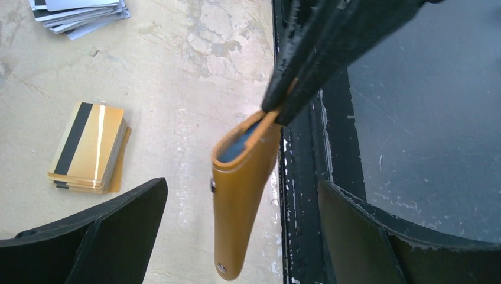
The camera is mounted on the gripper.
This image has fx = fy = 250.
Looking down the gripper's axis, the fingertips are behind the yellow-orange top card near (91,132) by 11.7 cm.
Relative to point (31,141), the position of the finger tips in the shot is lower.
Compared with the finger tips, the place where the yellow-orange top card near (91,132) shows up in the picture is higher.
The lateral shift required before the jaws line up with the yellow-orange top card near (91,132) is 17.5 cm to the left.
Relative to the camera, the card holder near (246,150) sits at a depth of 9.2 cm.
